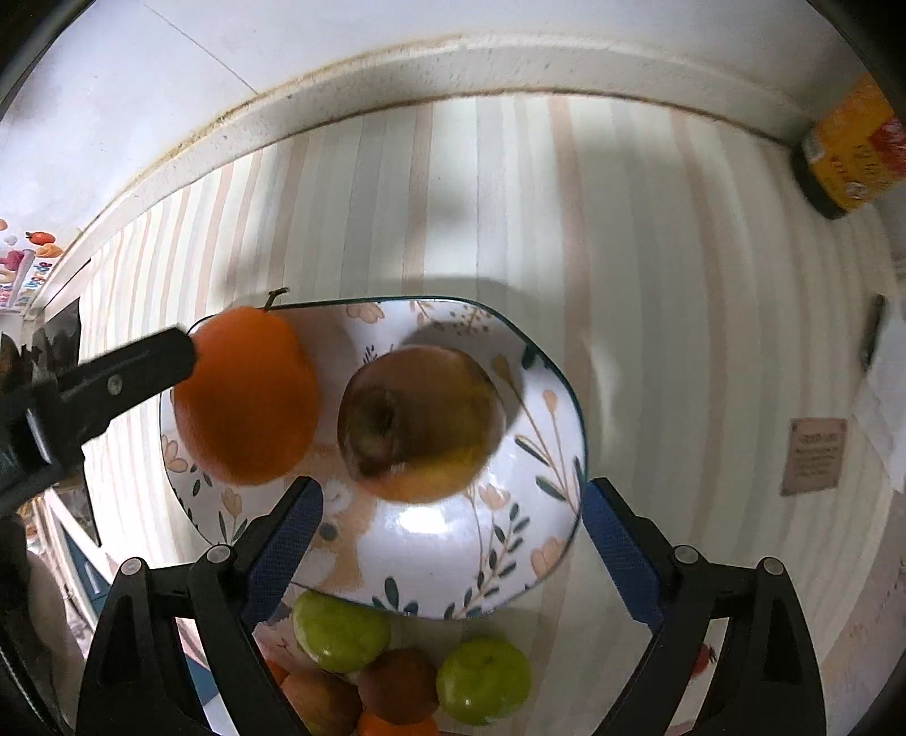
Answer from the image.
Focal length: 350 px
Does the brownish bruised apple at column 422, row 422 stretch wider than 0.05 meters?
Yes.

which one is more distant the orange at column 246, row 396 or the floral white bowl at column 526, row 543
The floral white bowl, it's more distant.

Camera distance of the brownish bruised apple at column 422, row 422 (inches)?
Approximately 4.4 inches.

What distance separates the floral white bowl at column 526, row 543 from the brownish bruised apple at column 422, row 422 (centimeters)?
Approximately 8.8 centimeters.

